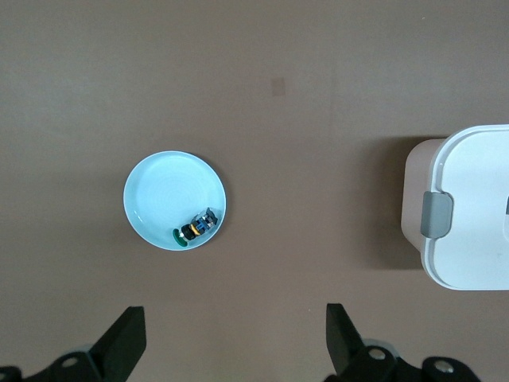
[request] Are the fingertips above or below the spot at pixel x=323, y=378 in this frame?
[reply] Above
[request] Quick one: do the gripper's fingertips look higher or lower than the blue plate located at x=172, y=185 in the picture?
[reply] Lower
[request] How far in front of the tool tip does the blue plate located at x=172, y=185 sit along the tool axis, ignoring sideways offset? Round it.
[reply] Approx. 0.40 meters
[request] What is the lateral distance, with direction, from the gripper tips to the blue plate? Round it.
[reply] Left: 0.14 meters
